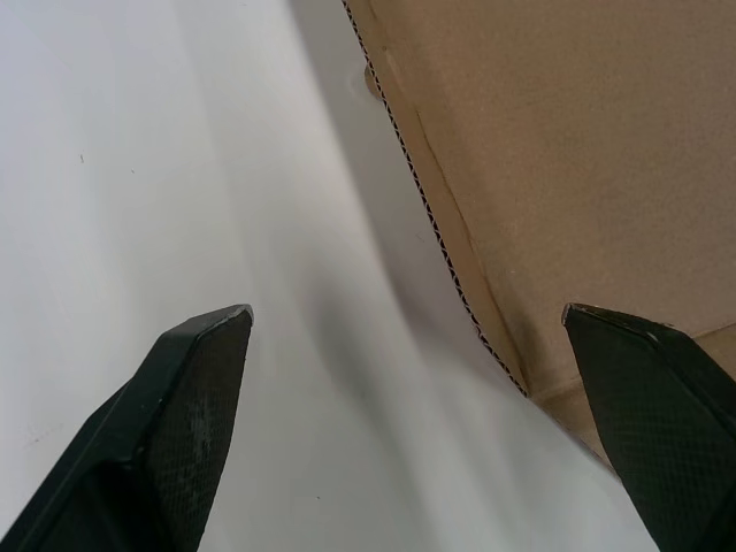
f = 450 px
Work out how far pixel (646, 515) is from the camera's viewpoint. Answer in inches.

~3 inches

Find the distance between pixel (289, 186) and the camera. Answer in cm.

~15 centimeters

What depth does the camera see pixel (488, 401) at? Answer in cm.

~13 centimeters

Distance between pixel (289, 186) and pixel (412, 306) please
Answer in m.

~0.06 meters

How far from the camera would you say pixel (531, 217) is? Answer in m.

~0.13 meters

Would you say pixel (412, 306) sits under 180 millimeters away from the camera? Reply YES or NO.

YES

